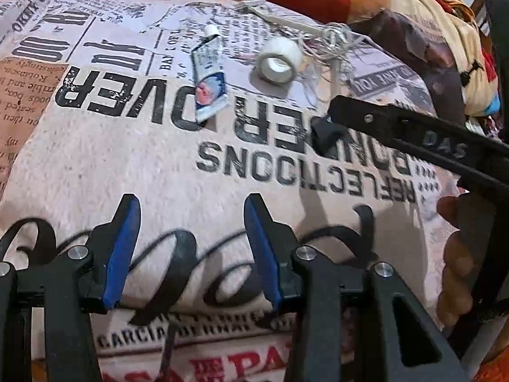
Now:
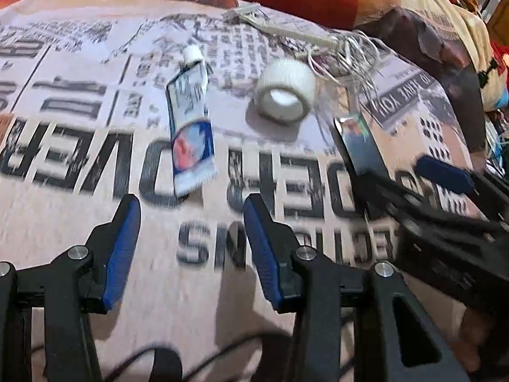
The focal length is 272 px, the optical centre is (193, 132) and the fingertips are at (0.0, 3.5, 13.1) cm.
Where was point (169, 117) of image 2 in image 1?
[193, 72]
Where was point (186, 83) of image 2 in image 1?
[206, 49]
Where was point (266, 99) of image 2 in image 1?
[265, 65]
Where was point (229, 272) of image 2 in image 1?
[234, 178]
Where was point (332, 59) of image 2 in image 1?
[320, 44]
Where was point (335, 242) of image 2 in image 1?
[314, 169]
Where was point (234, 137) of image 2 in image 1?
[240, 90]
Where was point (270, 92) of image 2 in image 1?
[267, 59]
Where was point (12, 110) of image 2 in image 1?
[67, 61]
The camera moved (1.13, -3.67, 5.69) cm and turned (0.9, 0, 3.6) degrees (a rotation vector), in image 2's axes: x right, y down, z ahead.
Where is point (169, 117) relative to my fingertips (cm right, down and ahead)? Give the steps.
Match in image 1: (193, 72)
Lens distortion: small
Corrected for the turn = (193, 72) rotated by (-0.9, 0, -3.6) degrees = (189, 77)
Shift in y = 77 - 117 = -40 px
Pixels from centre = 77 - 132 = -55 px
Depth = (focal length × move down - pixels from centre × move ahead) / shift = (272 × (-3.67) - (-55) × 5.69) / (-40) = (-998.24 - (-312.95)) / (-40) = -685.29 / (-40) = 17.1 cm
Right of the camera = (x - centre x) × depth / focal length = (169 - 193) × 17.1 / 272 = -1.5 cm
Down from the camera = (y - centre y) × depth / focal length = (117 - 132) × 17.1 / 272 = -0.9 cm
Offset = (right, down, depth) - fingertips = (-1.5, -0.9, 17.1) - (0.0, 3.5, 13.1) = (-1.5, -4.4, 4.0) cm
Would the fingertips close on that exact spot? no
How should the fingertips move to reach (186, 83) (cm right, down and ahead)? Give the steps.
Match in image 1: (206, 49)
Lens distortion: too large to triangulate
Depth ≈ 17.6 cm
Right of the camera = (x - centre x) × depth / focal length = (186 - 193) × 17.6 / 272 = -0.5 cm
Down from the camera = (y - centre y) × depth / focal length = (83 - 132) × 17.6 / 272 = -3.2 cm
Offset = (right, down, depth) - fingertips = (-0.5, -3.2, 17.6) - (0.0, 3.5, 13.1) = (-0.5, -6.7, 4.5) cm
Would the fingertips close on that exact spot? no
